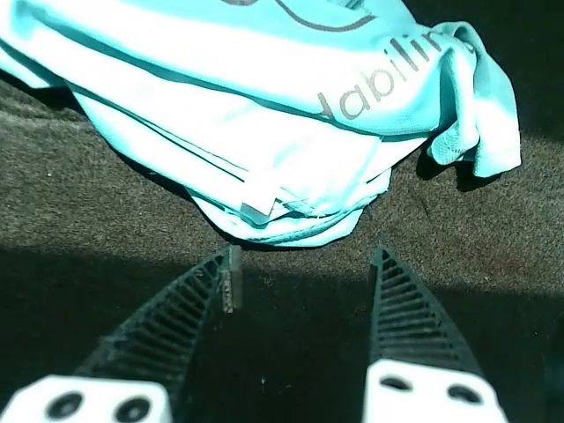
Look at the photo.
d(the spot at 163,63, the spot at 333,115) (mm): 73
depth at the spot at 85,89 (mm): 169
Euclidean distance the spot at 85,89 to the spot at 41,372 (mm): 133
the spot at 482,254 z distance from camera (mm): 227
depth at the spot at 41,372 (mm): 190
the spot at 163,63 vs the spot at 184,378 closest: spot at 184,378
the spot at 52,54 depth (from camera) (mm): 164
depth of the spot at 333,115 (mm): 171
